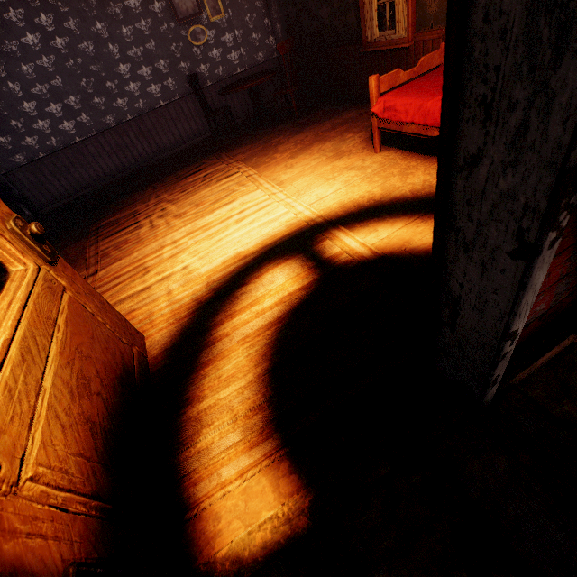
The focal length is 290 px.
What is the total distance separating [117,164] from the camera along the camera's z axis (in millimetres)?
6836

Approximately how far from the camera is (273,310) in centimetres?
215

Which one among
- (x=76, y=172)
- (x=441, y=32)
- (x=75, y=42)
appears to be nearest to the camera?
(x=441, y=32)

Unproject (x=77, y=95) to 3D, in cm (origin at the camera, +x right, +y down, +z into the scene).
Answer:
(-435, -399, 596)

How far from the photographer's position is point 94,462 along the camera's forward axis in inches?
45.0

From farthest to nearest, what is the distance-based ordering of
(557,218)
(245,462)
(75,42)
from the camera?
1. (75,42)
2. (245,462)
3. (557,218)

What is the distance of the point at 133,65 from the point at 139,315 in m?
6.40

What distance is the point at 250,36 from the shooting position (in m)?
6.71

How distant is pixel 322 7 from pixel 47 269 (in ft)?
20.8

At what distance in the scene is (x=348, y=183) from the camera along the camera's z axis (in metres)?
3.26

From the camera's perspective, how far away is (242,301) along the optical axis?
2.32 metres

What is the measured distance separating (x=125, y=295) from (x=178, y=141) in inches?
227

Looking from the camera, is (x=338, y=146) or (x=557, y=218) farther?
(x=338, y=146)

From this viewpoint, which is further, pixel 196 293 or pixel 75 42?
pixel 75 42

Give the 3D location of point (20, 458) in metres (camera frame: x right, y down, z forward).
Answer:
(-0.82, 0.52, 0.88)

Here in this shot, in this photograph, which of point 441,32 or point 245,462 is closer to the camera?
point 245,462

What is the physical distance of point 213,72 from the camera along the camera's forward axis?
22.2ft

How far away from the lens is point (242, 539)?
122 centimetres

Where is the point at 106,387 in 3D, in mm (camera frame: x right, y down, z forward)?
(-938, 510, 1489)

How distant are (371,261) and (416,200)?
924 mm

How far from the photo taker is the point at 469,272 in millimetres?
933

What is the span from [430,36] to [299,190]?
2.68 meters

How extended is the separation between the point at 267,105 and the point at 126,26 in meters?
3.26
